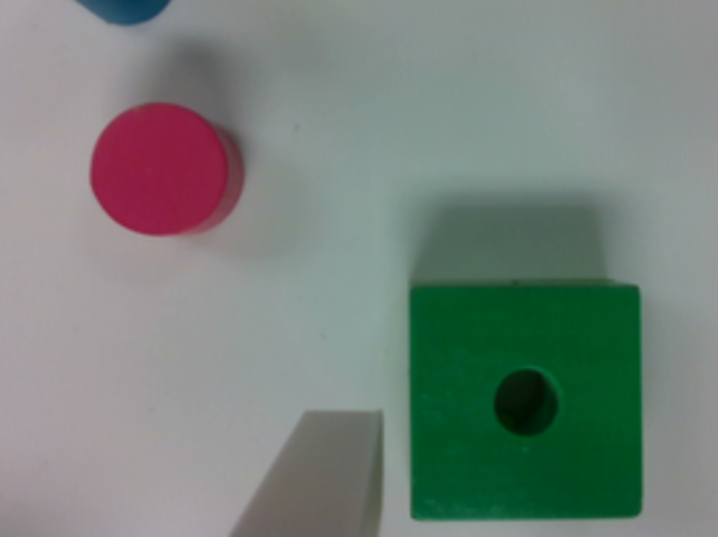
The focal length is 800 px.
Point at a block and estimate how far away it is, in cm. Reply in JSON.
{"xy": [527, 393], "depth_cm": 23.3}
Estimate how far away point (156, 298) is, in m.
0.234
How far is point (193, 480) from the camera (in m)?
0.234
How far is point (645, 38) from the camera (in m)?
0.240
